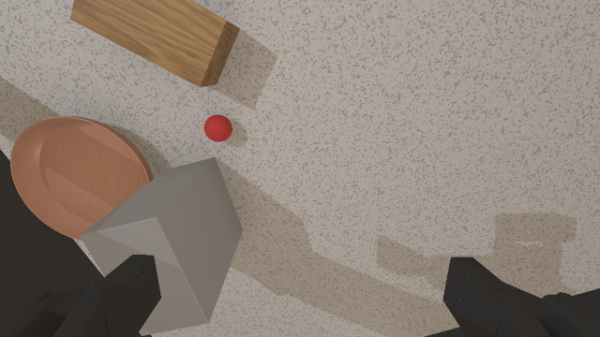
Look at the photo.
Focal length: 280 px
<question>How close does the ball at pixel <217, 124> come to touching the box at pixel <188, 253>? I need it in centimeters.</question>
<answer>approximately 2 centimetres</answer>
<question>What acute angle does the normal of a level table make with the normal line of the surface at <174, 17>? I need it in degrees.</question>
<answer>approximately 0°</answer>
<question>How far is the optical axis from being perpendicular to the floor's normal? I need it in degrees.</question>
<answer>approximately 70°</answer>
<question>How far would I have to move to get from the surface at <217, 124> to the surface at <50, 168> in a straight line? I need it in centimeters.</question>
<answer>approximately 19 centimetres</answer>
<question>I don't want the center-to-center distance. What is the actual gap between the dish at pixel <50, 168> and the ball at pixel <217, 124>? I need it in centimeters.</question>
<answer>approximately 7 centimetres</answer>
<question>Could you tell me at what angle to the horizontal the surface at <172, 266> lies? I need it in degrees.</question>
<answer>approximately 1°</answer>
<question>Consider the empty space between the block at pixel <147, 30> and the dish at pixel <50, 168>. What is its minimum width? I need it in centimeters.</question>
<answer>approximately 8 centimetres</answer>
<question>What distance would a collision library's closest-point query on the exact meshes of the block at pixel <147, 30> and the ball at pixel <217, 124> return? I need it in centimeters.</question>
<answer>approximately 3 centimetres</answer>
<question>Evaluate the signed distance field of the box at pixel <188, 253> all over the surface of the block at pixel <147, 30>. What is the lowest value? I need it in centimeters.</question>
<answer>approximately 7 centimetres</answer>
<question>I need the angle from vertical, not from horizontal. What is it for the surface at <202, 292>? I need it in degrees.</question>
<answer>approximately 0°</answer>
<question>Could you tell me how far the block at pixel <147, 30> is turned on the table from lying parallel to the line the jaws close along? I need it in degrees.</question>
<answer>approximately 28°</answer>
